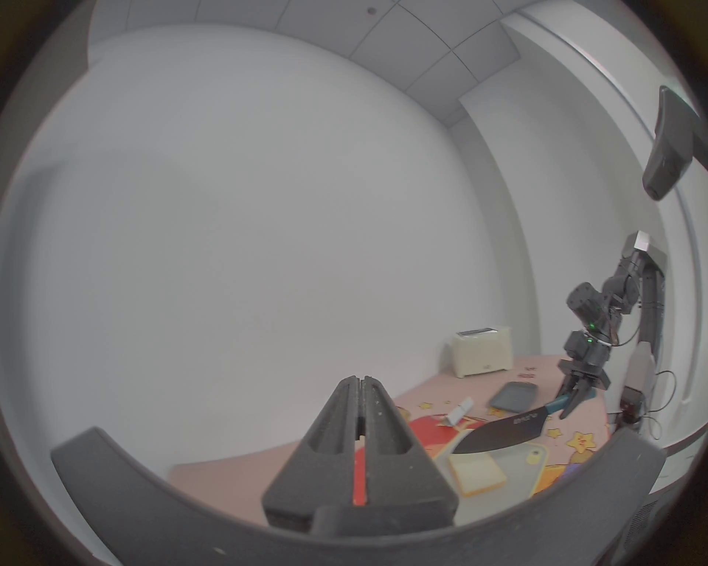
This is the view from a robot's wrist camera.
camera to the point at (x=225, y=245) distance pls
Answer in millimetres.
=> 399
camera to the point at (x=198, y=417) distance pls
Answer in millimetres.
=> 288
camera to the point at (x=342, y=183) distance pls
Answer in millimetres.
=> 638
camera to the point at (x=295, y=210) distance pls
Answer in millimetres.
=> 519
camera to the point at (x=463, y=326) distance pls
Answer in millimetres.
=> 914
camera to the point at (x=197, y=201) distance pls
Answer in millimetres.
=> 366
